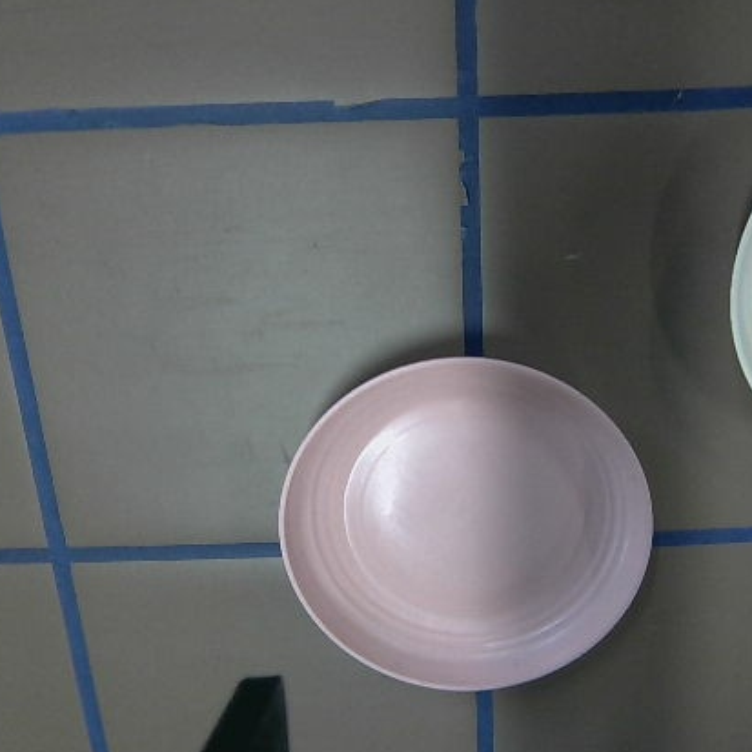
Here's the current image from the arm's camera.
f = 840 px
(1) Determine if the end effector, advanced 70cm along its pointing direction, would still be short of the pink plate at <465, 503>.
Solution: Nope.
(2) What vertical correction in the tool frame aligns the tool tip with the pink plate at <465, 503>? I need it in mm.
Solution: Down by 41mm.
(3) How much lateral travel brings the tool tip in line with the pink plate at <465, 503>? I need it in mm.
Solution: Left by 17mm.
